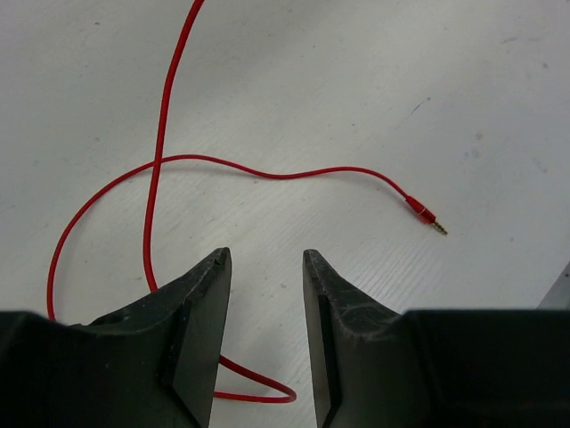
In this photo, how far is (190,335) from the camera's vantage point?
8.5cm

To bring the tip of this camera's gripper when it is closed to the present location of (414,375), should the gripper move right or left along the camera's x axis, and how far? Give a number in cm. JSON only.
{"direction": "right", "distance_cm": 1.9}

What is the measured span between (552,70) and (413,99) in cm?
13.2

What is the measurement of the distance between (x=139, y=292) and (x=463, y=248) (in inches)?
8.57

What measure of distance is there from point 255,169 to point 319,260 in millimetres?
130

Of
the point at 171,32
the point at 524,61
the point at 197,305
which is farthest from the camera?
the point at 524,61

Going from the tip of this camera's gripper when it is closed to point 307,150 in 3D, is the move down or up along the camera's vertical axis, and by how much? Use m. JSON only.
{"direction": "up", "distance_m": 0.065}

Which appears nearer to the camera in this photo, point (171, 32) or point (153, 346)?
point (153, 346)

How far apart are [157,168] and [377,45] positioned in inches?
7.82

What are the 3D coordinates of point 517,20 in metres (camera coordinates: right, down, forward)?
(0.210, -0.173, 0.303)

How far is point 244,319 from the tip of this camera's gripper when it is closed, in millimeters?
82

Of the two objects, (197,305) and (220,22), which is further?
(220,22)

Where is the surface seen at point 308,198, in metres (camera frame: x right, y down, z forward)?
(0.021, -0.013, 0.240)

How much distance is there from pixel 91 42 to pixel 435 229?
0.929ft

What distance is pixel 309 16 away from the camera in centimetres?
28.1

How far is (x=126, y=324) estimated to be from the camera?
0.07 metres

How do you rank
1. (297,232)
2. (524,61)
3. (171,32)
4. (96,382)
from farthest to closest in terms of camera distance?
1. (524,61)
2. (171,32)
3. (297,232)
4. (96,382)

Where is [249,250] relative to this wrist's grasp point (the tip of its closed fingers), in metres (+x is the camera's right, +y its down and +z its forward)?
(-0.013, 0.004, 0.078)

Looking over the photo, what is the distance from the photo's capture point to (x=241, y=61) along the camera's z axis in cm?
26.3

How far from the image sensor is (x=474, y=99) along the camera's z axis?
10.89 inches

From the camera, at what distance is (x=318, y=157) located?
249mm

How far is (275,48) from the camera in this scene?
0.27 m

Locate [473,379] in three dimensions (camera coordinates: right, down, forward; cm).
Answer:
(1.7, 1.4, 3.1)

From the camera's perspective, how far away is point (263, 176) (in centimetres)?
24.1

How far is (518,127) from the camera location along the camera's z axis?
274 mm

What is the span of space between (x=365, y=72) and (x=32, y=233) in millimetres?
260

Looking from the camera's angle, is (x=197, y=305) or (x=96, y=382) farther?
(x=197, y=305)
